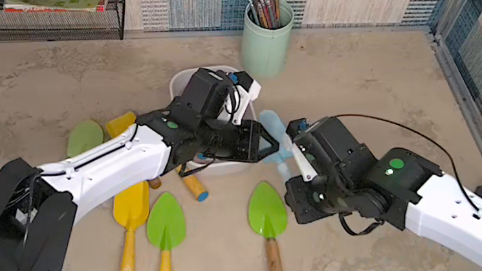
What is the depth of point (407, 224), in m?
0.54
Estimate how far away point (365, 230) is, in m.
0.63
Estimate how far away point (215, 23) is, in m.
1.25
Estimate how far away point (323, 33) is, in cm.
124.2
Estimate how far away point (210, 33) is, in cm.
127.2
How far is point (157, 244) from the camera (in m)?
0.89
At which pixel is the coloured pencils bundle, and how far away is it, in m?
(264, 2), 1.047 m
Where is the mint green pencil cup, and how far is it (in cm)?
(264, 48), 108.0 cm
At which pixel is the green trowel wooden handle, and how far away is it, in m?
(266, 214), 0.924 m
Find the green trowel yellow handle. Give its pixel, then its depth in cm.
(166, 225), 91.8 cm
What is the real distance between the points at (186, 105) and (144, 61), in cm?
50.3
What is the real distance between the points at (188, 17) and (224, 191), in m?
0.47
